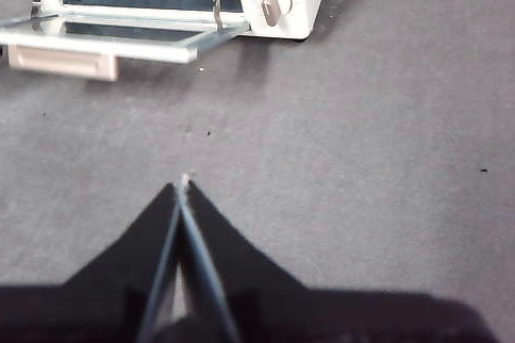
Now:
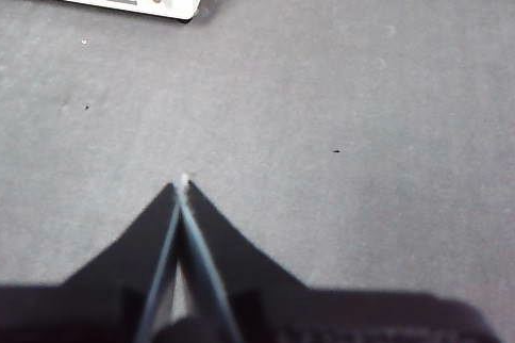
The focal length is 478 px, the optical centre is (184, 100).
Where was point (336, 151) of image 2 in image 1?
[484, 170]
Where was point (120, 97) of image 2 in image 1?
[241, 121]
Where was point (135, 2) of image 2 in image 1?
[250, 27]
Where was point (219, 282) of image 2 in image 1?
on the gripper
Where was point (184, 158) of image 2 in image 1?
[311, 182]
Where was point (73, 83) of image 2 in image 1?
[195, 110]
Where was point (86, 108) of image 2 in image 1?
[208, 133]
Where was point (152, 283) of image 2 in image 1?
on the gripper
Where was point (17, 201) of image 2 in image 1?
hidden
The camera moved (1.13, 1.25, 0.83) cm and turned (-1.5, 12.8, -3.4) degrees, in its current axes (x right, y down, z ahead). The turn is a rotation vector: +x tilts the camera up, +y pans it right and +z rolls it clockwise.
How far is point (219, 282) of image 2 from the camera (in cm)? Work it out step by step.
In image 1: it moves with the camera, so can't triangulate
Depth ≈ 8.1 cm
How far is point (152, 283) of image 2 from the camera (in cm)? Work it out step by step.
In image 1: it moves with the camera, so can't triangulate
Depth ≈ 8.1 cm
